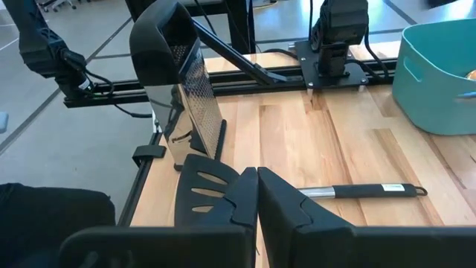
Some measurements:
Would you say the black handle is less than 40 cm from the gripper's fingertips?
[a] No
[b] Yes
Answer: b
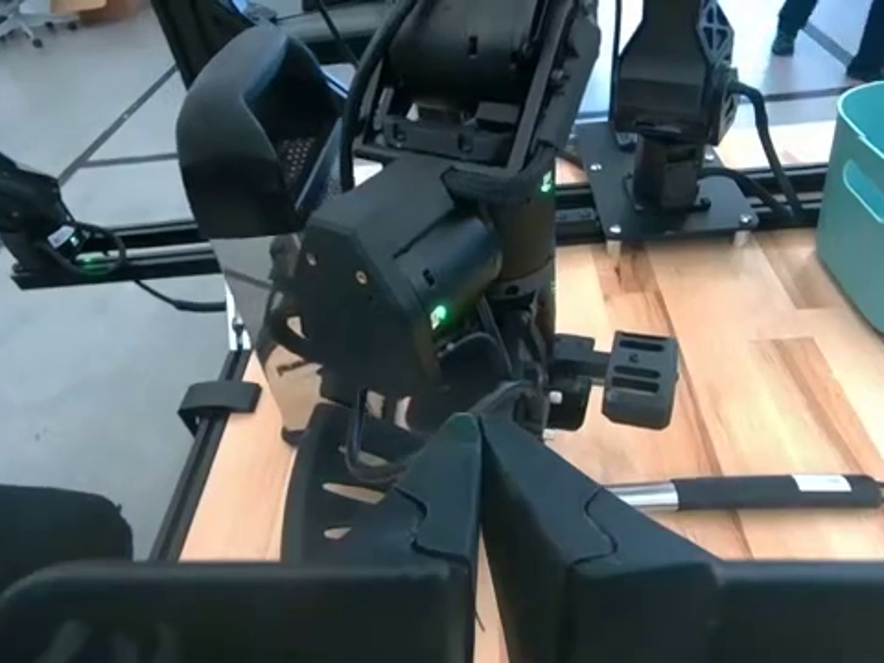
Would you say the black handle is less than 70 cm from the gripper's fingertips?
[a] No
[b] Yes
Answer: b
